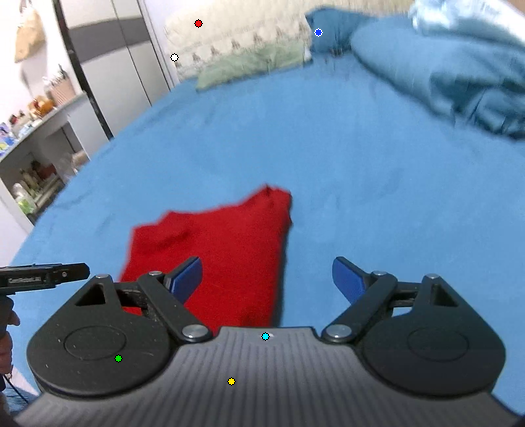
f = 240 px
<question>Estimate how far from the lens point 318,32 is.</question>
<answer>Roughly 115.5 centimeters from the viewpoint.</answer>
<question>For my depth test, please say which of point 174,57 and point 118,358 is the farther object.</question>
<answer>That's point 174,57.</answer>
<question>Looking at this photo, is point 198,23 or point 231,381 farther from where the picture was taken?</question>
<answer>Farther: point 198,23</answer>
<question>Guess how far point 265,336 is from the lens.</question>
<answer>5.9 centimeters or so.</answer>
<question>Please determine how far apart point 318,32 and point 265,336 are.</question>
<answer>Looks like 158.5 centimeters.</answer>
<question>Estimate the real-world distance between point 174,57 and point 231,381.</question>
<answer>Around 186.5 centimeters, point to point.</answer>
